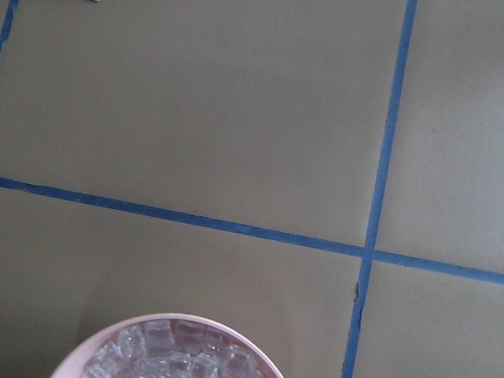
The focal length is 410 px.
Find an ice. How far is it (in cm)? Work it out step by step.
Location: (188, 333)
Edges: (174, 335), (201, 339)
Span in the image = sqrt((201 - 174)**2 + (339 - 335)**2) = 27 px
Real span ~ 2.3 cm
Depth = focal length * real span / span in the image = 410 * 2.3 / 27 = 34.9 cm
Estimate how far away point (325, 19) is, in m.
0.418
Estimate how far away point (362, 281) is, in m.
0.397
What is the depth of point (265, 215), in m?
0.403
